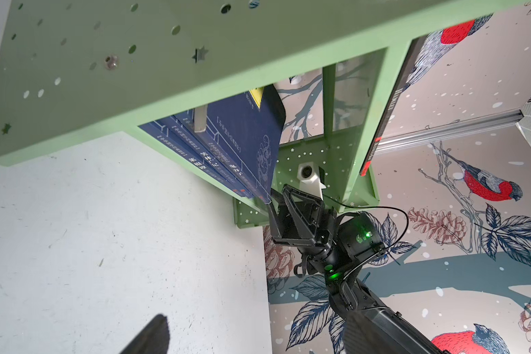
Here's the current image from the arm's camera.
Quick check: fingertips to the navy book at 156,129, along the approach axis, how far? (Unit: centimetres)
8.5
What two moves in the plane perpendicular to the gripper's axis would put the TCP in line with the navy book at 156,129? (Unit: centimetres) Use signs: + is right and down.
[-6.1, -5.6]
